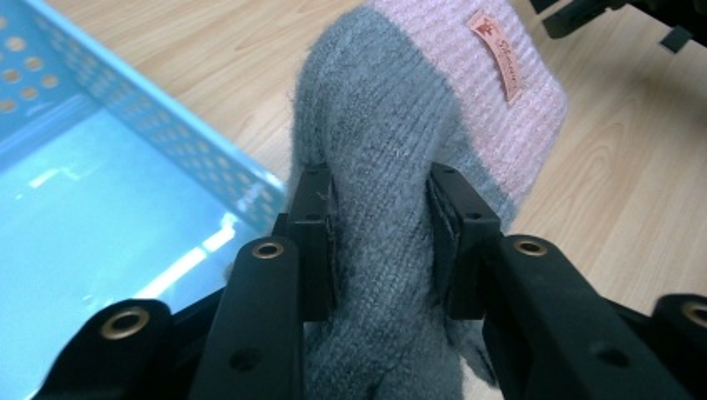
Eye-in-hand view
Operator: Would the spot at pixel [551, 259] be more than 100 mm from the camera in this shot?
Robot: No
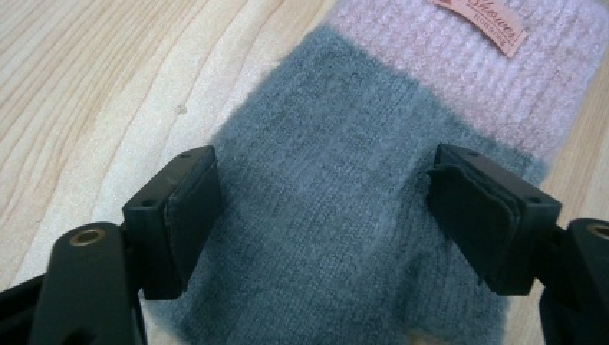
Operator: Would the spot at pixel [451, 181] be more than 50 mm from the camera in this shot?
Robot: Yes
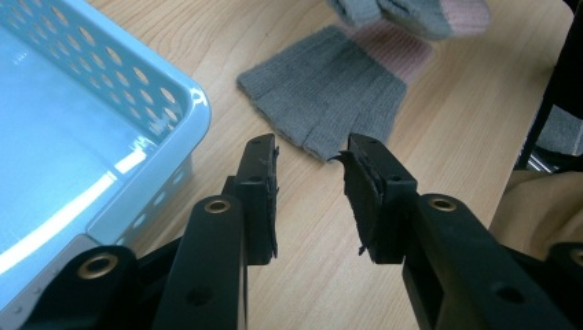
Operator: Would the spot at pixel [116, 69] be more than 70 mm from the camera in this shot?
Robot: Yes
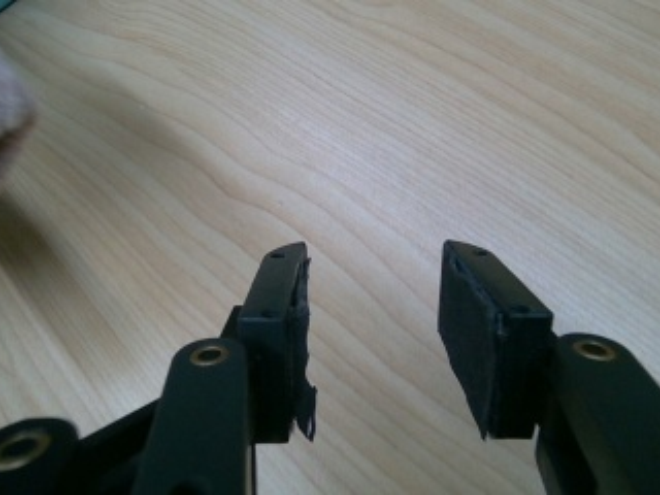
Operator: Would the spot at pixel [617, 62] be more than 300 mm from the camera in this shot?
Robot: No
